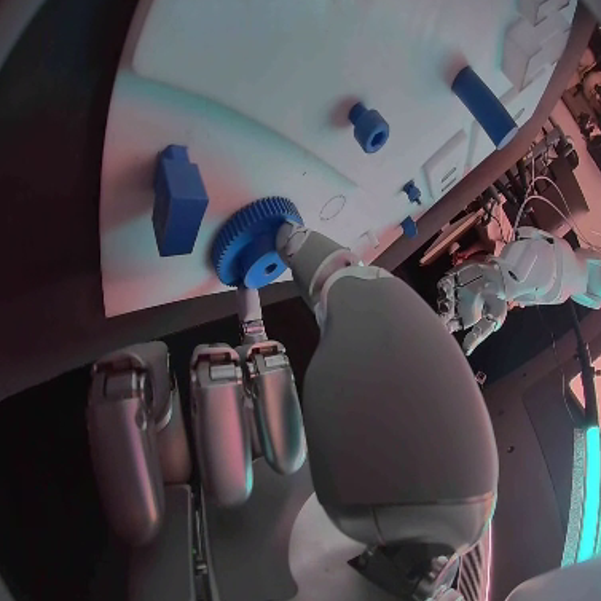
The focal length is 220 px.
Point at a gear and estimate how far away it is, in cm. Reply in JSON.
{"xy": [244, 252], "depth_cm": 11.7}
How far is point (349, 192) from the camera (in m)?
0.15
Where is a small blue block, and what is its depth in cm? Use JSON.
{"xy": [180, 200], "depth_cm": 5.1}
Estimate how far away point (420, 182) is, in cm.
19.8
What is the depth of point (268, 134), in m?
0.07
